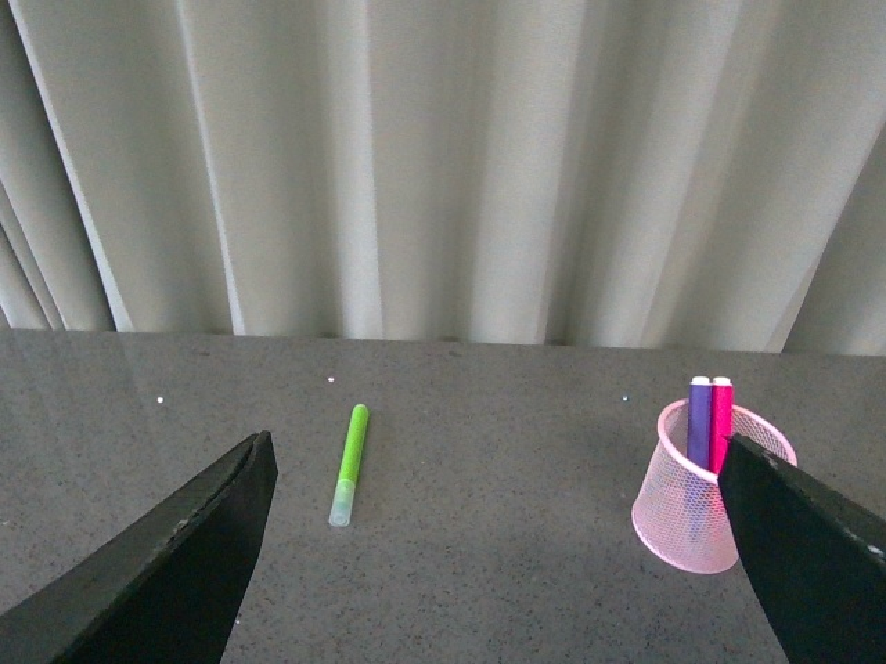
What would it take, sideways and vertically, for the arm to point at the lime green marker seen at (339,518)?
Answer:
8.7 centimeters to the left, 26.0 centimeters down
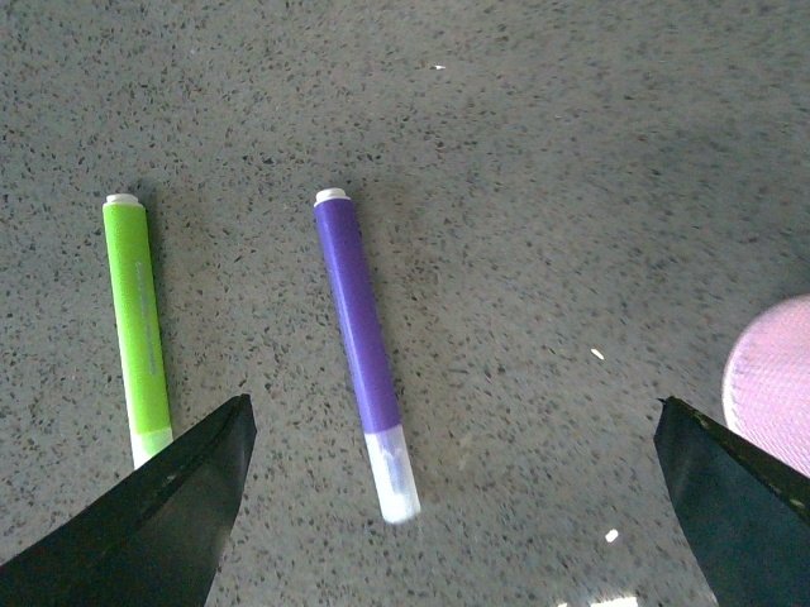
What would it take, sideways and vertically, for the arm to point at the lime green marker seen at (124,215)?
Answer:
11.9 centimeters to the left, 0.3 centimeters up
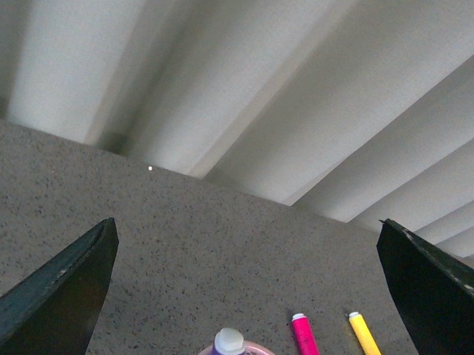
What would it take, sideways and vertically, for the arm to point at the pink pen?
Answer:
7.7 centimeters to the right, 23.5 centimeters down
